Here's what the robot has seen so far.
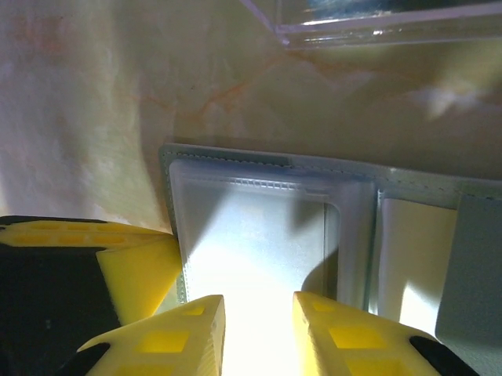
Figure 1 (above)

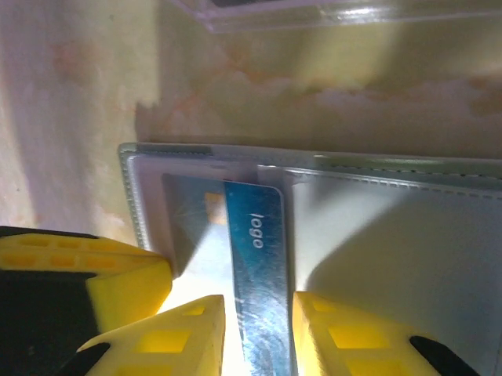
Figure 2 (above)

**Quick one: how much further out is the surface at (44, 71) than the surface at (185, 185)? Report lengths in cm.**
My estimate is 7.4 centimeters.

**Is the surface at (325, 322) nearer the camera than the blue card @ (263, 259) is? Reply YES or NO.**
YES

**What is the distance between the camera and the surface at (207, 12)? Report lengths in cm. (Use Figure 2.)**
I'd say 9.6 centimeters.

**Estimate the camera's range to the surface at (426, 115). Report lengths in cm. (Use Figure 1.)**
7.0 centimeters or so.

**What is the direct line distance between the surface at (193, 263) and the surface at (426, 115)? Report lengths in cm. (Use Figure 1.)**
About 9.5 centimeters.

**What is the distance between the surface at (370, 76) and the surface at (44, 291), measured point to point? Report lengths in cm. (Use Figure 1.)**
The distance is about 10.9 centimeters.

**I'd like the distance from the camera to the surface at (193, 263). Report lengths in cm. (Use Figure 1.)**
Depth: 12.3 centimeters.

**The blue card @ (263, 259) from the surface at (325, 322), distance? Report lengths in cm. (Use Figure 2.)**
Best guess: 3.4 centimeters.

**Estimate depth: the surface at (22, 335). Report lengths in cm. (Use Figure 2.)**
Around 8.8 centimeters.

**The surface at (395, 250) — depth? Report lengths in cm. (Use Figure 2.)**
7.8 centimeters, roughly.

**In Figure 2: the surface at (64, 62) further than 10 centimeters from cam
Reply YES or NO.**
YES

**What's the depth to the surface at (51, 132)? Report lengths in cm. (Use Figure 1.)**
About 17.6 centimeters.

